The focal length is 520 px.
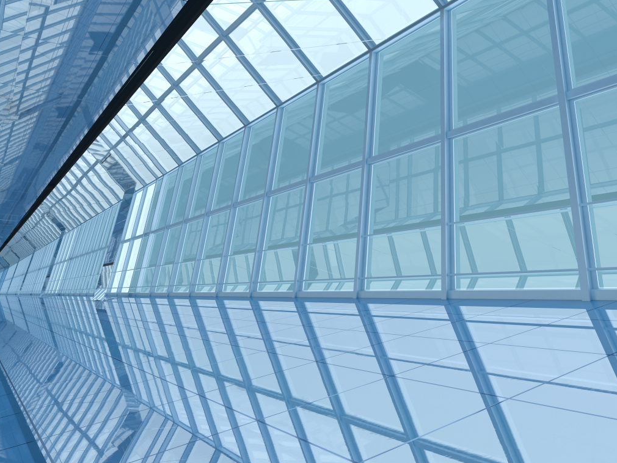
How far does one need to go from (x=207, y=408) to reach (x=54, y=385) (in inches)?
91.0

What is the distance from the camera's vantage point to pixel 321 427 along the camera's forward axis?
312 centimetres

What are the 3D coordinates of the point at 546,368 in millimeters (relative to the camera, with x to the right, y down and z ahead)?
(1466, 797, 3588)

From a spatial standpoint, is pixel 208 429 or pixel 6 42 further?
pixel 6 42

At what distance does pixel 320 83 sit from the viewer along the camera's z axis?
11624 millimetres

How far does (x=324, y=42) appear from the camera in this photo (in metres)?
8.27

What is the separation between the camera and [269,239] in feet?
120

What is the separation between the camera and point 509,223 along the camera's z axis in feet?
177

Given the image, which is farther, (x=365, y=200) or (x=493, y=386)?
(x=365, y=200)

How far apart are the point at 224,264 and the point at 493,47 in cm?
5076

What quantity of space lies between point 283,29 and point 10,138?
704 centimetres

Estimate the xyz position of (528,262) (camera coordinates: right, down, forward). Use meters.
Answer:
(21.58, 2.80, 54.14)

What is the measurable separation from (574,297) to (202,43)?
5.26m

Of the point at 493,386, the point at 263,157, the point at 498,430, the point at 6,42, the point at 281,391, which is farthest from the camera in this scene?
the point at 263,157

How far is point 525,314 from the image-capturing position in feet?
17.9

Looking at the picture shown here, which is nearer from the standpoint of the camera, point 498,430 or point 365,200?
point 498,430

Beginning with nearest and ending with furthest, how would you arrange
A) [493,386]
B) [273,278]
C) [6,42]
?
[493,386] → [6,42] → [273,278]

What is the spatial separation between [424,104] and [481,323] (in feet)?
161

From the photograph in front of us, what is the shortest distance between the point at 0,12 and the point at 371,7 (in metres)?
4.81

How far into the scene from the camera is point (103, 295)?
21036 mm

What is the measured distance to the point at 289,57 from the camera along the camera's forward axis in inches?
337

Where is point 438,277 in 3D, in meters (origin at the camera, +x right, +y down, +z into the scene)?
(11.55, 3.78, 49.37)

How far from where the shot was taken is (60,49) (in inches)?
252
